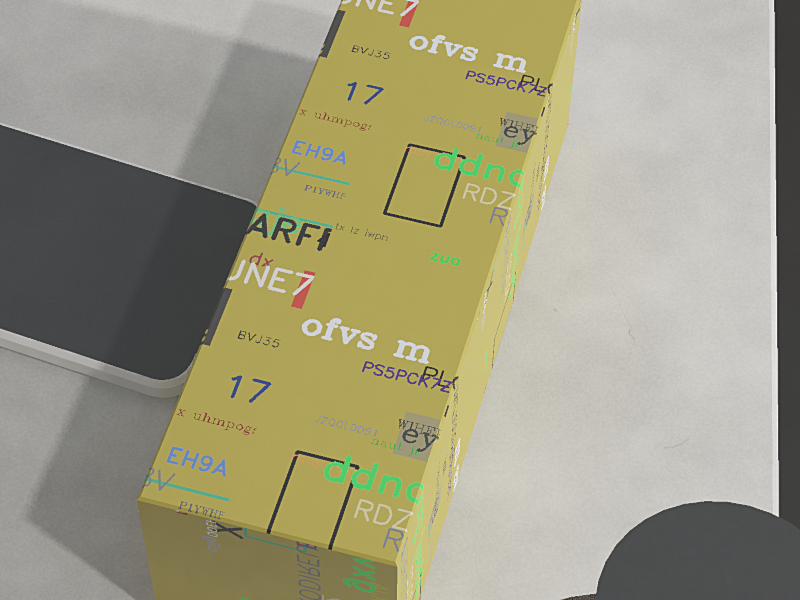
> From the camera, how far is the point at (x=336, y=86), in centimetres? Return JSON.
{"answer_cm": 62.1}
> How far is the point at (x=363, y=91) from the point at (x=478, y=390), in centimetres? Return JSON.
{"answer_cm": 9.2}
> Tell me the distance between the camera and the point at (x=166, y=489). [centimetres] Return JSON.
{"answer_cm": 54.3}
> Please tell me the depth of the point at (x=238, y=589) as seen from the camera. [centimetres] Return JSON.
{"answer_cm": 56.7}
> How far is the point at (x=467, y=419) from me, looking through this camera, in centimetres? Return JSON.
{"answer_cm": 60.8}
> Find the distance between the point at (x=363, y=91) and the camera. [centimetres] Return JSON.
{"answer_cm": 62.0}
